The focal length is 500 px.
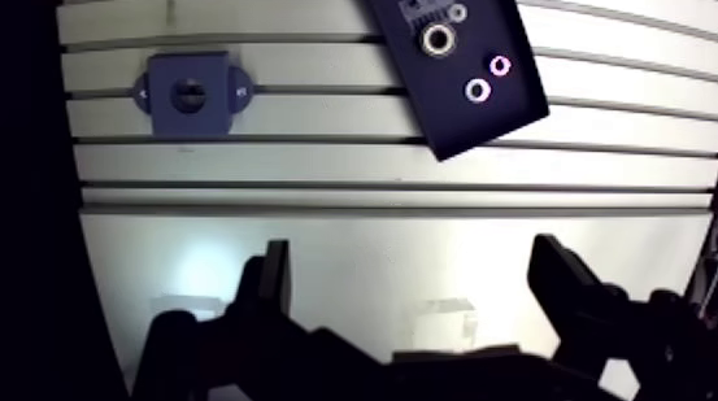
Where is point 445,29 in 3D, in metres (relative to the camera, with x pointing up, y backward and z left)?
(0.156, -0.432, -0.081)

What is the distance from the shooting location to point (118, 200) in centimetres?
49.7

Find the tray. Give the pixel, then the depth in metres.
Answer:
[486, 135], 0.478 metres

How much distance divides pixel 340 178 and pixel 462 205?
5.35 inches

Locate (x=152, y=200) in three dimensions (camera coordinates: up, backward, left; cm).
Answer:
(-0.1, -50.0, 21.9)

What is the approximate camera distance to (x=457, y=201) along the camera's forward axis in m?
0.529

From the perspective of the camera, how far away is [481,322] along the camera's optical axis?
0.591 meters

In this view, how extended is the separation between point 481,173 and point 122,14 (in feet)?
1.299

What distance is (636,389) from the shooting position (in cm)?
69.1

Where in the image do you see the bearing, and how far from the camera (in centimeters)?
(438, 39), 44.4 centimeters

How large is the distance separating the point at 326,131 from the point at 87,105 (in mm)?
249

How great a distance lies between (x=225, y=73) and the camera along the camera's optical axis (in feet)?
1.398

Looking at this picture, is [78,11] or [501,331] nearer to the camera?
[78,11]

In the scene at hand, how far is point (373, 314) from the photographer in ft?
1.874

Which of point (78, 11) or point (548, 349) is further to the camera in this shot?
point (548, 349)

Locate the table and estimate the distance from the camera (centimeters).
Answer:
(295, 164), 49.6 centimeters

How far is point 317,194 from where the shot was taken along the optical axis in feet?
1.685

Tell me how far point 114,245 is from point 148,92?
182 millimetres

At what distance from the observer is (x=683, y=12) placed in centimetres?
45.0

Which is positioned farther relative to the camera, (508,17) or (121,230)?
(121,230)
